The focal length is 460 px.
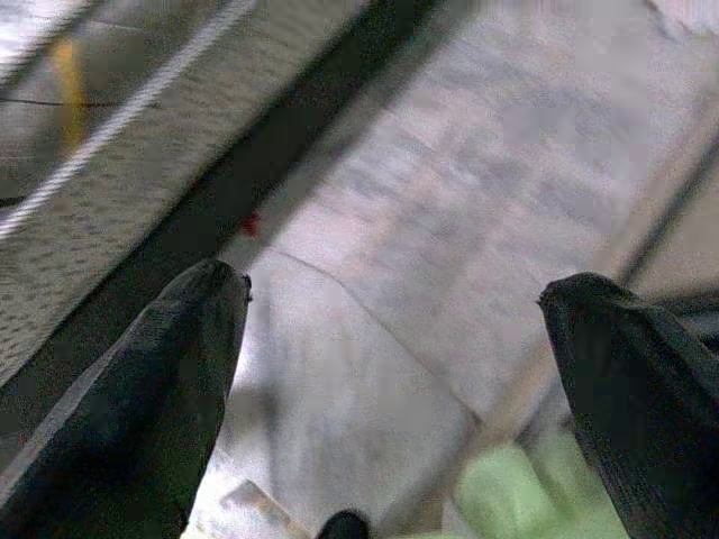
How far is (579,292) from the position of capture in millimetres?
87

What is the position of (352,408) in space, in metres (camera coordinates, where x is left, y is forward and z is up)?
(0.008, 0.671, -0.209)

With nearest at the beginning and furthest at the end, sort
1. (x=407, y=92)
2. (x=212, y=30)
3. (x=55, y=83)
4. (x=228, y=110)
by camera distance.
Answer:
(x=55, y=83) < (x=212, y=30) < (x=228, y=110) < (x=407, y=92)

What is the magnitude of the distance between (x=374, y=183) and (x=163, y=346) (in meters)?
0.70

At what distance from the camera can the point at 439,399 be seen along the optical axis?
0.68 m

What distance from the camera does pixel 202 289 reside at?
8.1cm

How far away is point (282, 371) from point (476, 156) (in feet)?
1.55

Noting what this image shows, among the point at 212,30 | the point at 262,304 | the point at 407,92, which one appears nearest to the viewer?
the point at 212,30

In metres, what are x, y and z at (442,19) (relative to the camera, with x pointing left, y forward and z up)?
(-0.155, 0.836, 0.451)

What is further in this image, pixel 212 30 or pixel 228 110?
pixel 228 110

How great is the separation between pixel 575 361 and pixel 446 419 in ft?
2.05

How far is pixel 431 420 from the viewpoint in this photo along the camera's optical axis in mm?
669

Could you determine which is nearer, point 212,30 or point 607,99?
point 212,30

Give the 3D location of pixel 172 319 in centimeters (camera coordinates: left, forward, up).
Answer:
(2.9, 7.0, -0.8)

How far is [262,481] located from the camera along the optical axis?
0.65 m

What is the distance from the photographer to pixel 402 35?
82.3 centimetres

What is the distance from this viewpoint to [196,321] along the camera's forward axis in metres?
0.07

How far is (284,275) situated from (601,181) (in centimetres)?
56.2

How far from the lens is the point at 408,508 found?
2.114 ft

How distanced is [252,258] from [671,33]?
2.878ft

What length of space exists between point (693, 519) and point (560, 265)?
730 mm

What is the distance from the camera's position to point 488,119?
792 mm

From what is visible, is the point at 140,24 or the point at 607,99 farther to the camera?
the point at 607,99
